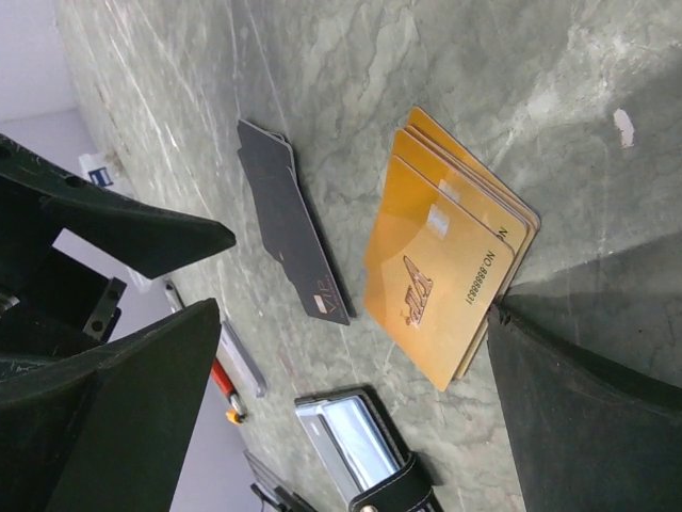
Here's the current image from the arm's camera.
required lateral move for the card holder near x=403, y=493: Right
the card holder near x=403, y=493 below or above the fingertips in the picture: Below
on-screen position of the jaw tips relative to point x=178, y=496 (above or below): Above
